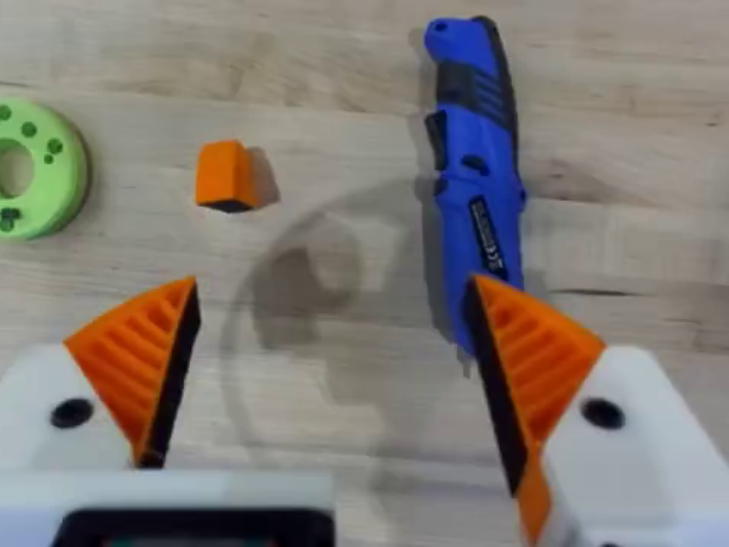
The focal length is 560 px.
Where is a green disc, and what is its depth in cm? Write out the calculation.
Pixel: (2, 123)
Endpoints: (12, 99), (12, 237)
Size in the image = 237 - 99 = 138 px
True size ≈ 8.6 cm
Depth = focal length × true size / size in the image = 560 × 8.6 / 138 = 34.9 cm
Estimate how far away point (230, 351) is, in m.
0.37
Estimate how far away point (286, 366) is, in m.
0.37
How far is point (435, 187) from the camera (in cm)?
34.1
